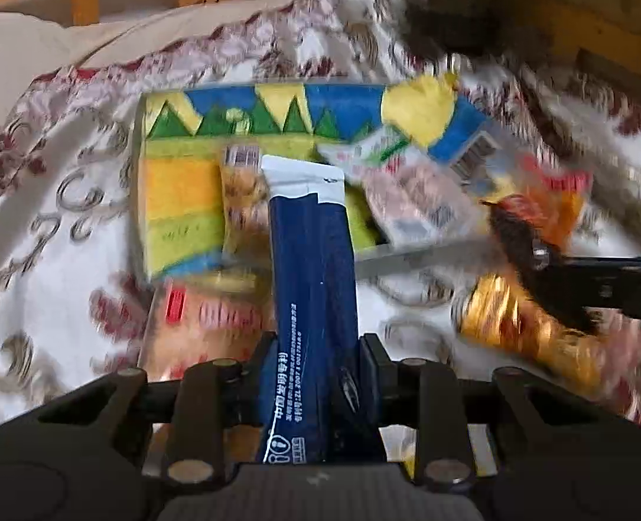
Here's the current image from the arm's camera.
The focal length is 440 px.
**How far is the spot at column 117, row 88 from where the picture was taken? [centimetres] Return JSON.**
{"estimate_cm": 50.4}

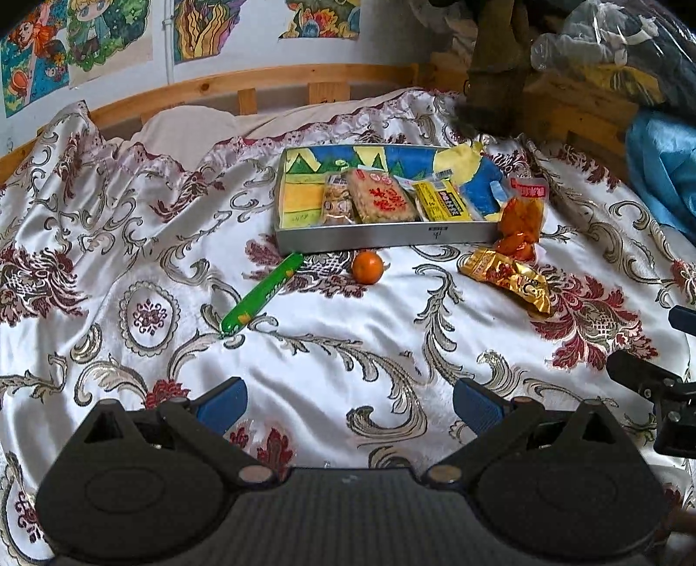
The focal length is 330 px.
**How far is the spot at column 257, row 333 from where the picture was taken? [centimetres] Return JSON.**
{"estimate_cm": 26.3}

